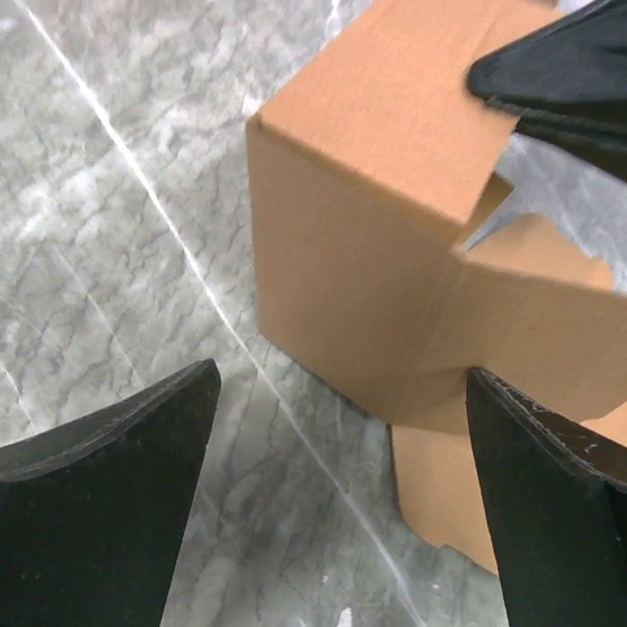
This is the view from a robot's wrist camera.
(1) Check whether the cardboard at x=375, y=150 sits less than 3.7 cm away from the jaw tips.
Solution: no
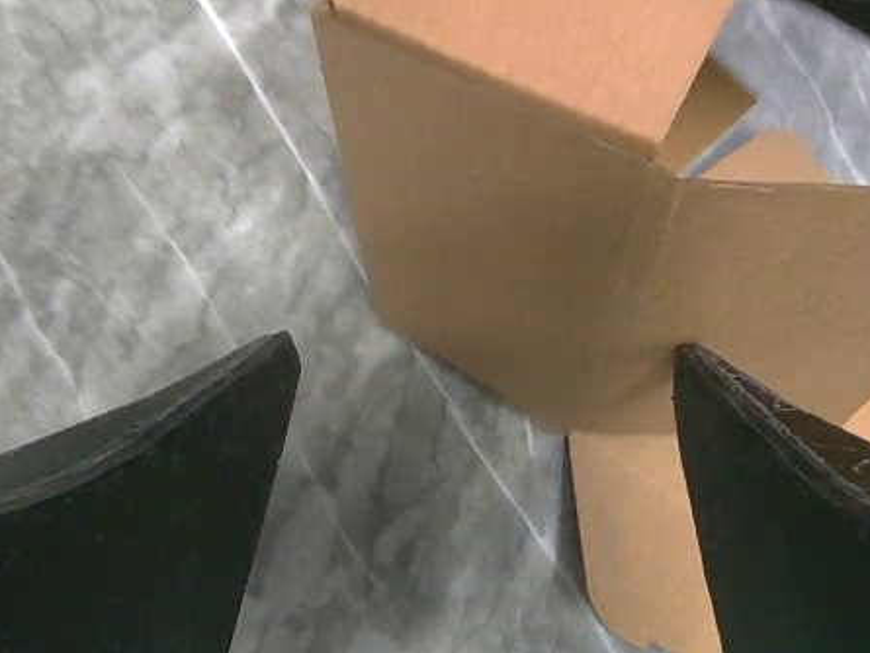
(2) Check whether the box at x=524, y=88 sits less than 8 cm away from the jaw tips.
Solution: yes
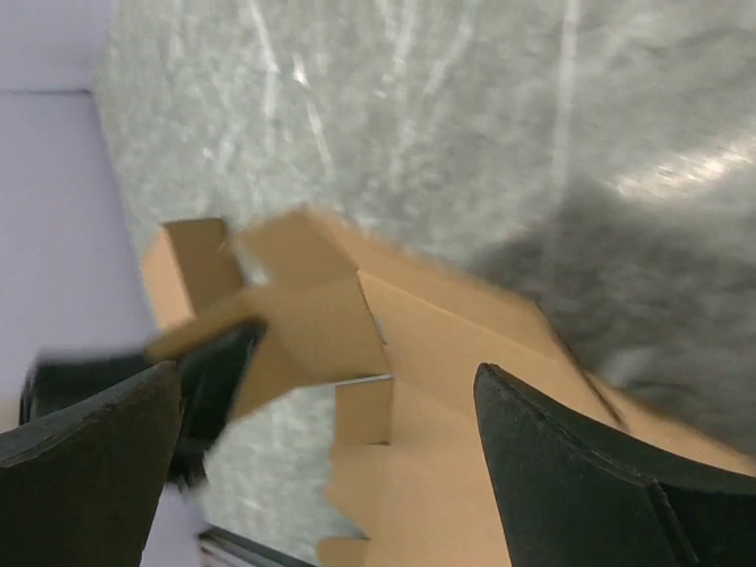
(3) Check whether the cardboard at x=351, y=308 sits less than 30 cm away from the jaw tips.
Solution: yes
